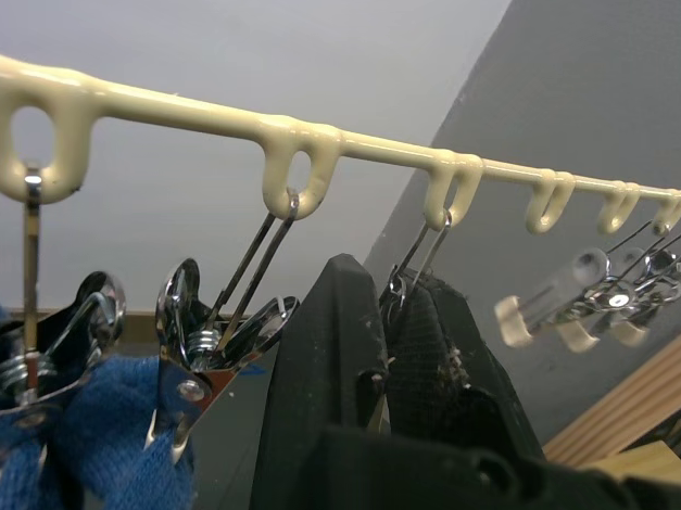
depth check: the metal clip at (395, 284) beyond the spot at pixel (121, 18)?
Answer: No
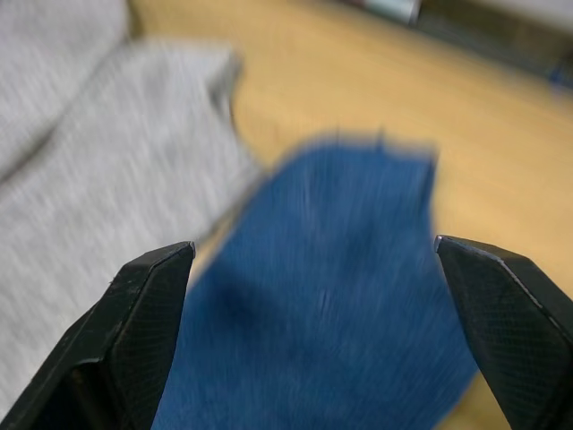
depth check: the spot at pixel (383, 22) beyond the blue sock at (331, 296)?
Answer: Yes
